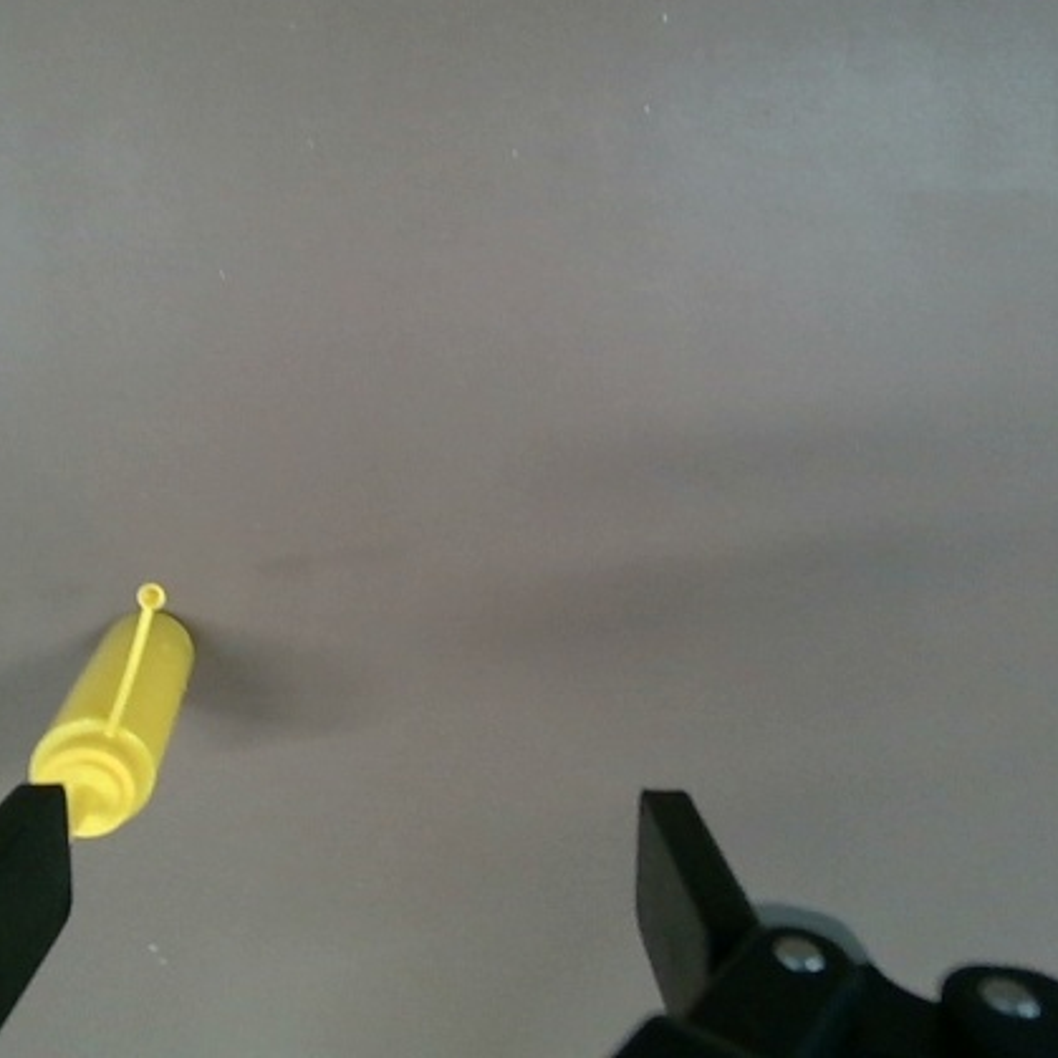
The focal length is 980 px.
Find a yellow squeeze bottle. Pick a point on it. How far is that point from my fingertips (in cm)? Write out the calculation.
Where the fingertips would meet: pixel (363, 812), depth ≈ 16.4 cm
Yellow squeeze bottle: pixel (104, 743), depth ≈ 37.1 cm
Forward = object depth − fingertip depth = 37.1 − 16.4 = 20.7 cm
Right of the fingertips ≈ -11.2 cm
Down from the fingertips ≈ 5.0 cm
Total distance = √(forward² + right² + down²) = √(20.7² + (-11.2)² + 5.0²) = 24.1 cm
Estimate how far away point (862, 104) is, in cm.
50.7
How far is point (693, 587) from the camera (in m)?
0.54
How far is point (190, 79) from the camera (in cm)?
47.1
